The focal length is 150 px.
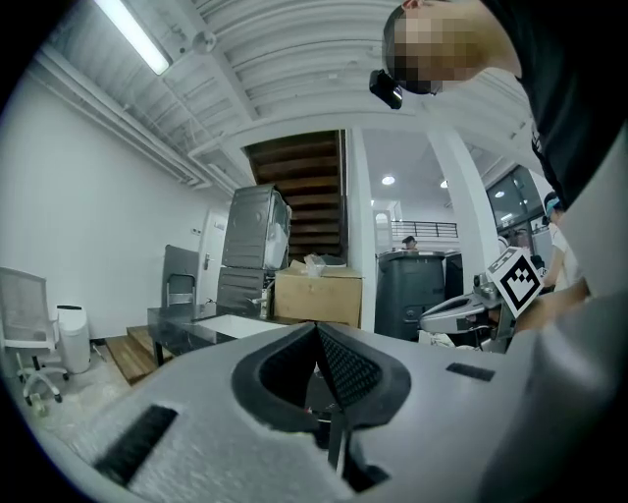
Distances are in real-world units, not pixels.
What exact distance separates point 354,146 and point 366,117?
1.211ft

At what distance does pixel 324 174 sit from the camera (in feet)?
6.589

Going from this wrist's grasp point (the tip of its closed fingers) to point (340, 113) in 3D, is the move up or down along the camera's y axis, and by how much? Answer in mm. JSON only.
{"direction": "up", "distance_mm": 1435}

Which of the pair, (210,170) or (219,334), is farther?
(210,170)

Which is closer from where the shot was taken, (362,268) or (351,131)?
(362,268)

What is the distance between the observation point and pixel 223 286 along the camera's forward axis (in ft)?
4.154

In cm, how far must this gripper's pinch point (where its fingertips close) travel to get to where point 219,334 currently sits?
60.1

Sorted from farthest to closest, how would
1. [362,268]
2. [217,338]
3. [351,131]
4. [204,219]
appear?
1. [204,219]
2. [351,131]
3. [362,268]
4. [217,338]

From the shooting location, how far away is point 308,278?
0.847 metres

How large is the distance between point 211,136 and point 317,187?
5.337 feet

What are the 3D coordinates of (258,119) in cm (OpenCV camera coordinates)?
(-65.1, -151.9, 133.5)

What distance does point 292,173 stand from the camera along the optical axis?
2003 mm

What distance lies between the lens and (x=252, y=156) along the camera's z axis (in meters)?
1.837

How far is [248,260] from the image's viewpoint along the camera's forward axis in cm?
126.7

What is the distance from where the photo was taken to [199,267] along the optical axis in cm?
244.7

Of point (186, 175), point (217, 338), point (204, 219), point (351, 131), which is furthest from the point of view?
point (204, 219)

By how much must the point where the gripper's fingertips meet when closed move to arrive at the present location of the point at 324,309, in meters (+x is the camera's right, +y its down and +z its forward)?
(0.051, 0.303, 0.715)

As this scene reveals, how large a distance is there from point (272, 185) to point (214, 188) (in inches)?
82.61

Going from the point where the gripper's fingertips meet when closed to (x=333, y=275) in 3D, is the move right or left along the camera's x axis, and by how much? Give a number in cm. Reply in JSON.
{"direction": "right", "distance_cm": 10.3}

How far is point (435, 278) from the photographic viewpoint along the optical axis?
3.282 feet

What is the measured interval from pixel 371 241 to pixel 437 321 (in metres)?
0.941

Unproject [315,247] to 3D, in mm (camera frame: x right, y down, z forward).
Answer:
(24, -43, 2975)

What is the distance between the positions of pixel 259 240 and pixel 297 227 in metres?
1.464

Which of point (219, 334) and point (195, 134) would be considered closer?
point (219, 334)

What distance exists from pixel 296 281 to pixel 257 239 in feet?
2.158

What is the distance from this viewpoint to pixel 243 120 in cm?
127.9

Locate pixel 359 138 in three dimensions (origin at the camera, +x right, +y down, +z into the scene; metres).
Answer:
(0.479, -1.176, 1.309)
